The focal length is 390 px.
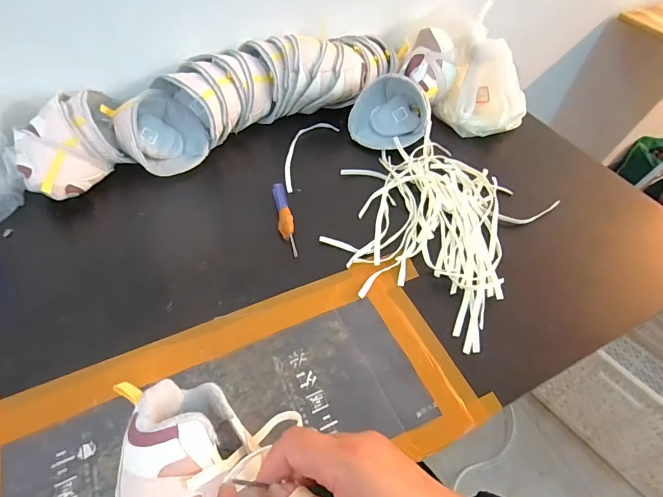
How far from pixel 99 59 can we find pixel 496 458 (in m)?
1.234

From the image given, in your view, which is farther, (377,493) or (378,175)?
(378,175)

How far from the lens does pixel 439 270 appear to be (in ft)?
1.524

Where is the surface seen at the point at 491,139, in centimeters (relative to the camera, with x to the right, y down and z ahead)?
(26.3, -17.9, 64.8)

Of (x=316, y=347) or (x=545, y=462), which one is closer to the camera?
(x=316, y=347)

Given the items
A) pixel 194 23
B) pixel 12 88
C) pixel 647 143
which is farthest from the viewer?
pixel 647 143

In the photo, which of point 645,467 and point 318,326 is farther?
point 645,467

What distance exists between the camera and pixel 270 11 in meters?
0.635

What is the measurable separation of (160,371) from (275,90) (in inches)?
16.89

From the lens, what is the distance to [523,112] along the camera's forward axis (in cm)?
64.8

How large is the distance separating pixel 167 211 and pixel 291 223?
0.197 meters

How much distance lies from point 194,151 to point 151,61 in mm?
172

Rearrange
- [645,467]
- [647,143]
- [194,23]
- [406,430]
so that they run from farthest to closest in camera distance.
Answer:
[647,143], [645,467], [194,23], [406,430]

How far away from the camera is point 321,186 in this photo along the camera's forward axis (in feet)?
2.114

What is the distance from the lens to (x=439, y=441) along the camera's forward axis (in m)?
0.354

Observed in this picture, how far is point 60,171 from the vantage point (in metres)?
0.482

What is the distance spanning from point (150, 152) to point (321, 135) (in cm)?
25.9

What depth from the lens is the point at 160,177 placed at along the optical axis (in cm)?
54.9

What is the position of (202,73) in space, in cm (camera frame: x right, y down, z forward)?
(-18.1, -24.7, 55.6)

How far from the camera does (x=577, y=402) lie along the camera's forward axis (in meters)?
1.110

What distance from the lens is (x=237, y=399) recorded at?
1.198 ft

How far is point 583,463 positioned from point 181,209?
1181mm

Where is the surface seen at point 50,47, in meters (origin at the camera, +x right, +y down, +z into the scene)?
(-0.382, -0.273, 0.535)
